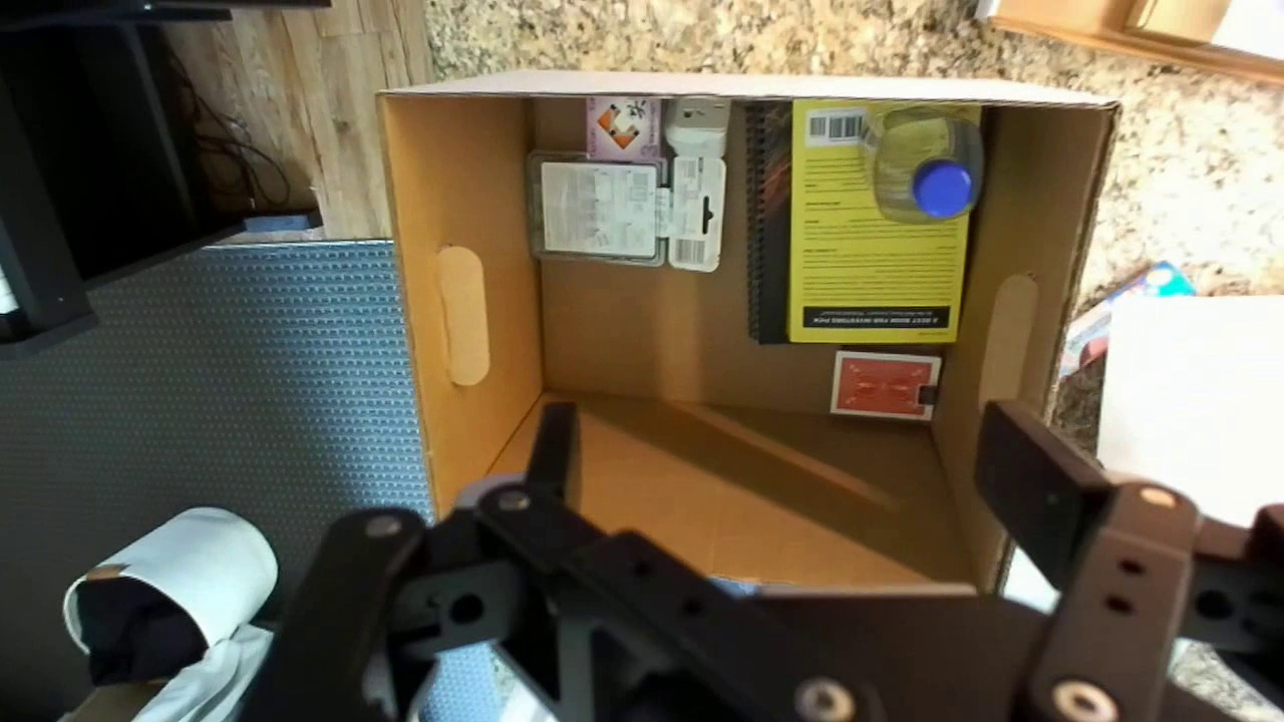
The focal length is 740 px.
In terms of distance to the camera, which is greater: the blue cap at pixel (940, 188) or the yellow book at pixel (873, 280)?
the yellow book
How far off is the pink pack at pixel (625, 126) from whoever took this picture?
58.2 centimetres
